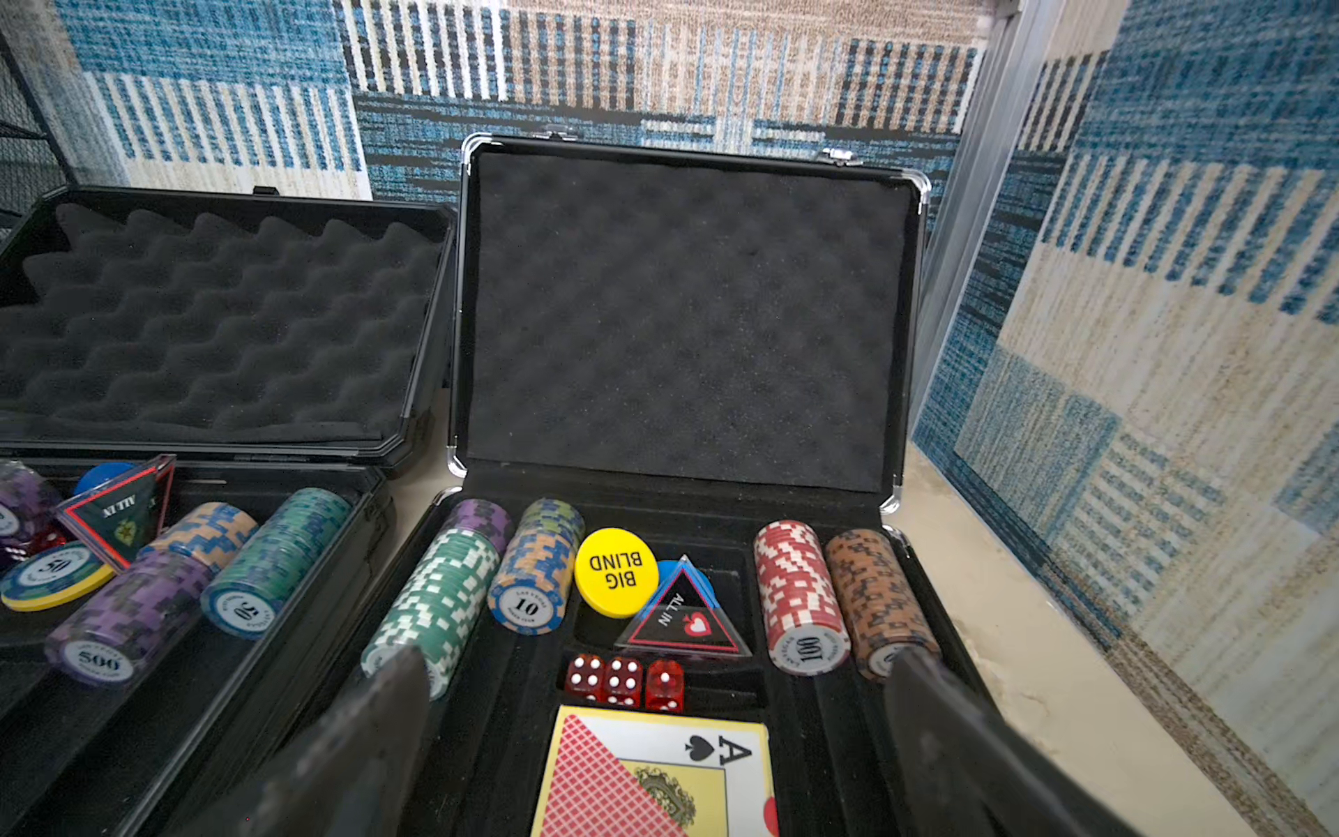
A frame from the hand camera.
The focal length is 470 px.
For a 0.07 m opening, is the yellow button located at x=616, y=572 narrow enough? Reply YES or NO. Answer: YES
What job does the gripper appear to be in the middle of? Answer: It seems to be packing or sorting pieces of a poker set in an open case.
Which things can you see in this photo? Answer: There are two open black cases, stacks of poker chips, red dice, a card box, round and triangular markers, two gripper fingers and patterned carpet-like panels.
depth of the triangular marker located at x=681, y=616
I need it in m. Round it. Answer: 0.25 m
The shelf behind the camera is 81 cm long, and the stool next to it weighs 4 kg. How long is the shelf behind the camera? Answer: 81 cm
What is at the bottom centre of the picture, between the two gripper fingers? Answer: A box of playing cards
